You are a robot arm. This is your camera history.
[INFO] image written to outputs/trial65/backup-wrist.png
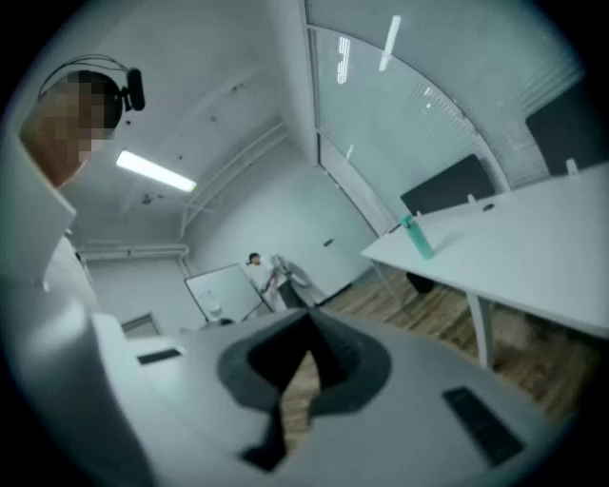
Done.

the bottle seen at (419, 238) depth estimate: 0.54m
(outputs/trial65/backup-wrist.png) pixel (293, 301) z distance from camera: 2.61m
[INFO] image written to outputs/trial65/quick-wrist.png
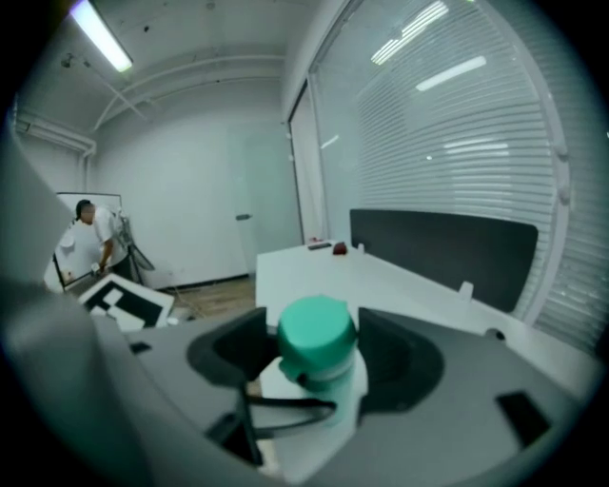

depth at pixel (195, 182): 1.79m
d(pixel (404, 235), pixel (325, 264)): 0.39m
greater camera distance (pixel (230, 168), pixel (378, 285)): pixel (230, 168)
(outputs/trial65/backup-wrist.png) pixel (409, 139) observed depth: 0.73m
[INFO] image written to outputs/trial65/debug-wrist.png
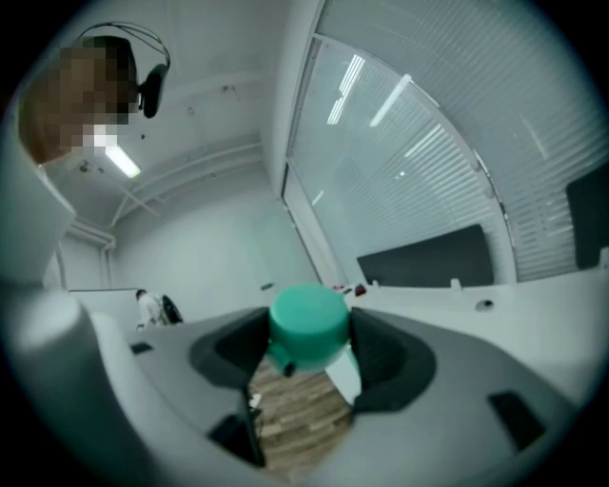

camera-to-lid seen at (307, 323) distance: 0.08m
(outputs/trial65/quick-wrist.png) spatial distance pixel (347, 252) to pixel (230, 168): 1.94m
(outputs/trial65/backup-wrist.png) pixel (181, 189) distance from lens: 2.40m
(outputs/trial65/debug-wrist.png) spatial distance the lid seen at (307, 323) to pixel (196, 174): 3.29m
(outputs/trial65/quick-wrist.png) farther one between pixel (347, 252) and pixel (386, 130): pixel (347, 252)
